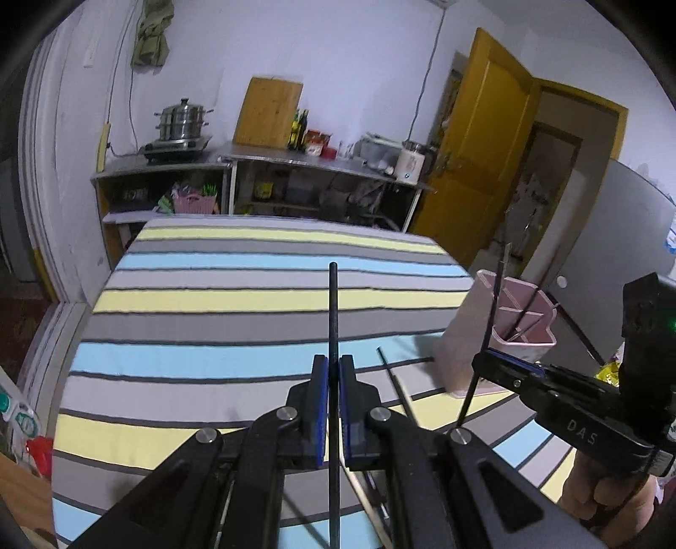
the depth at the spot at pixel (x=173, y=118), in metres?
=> 0.840 m
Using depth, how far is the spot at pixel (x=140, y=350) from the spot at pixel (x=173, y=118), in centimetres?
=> 121.8 cm
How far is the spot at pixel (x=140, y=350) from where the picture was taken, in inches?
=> 9.5 in
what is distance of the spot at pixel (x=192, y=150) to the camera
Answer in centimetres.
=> 90.4 cm
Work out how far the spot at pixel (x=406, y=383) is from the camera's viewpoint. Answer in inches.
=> 12.1 in
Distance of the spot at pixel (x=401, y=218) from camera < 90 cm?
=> no
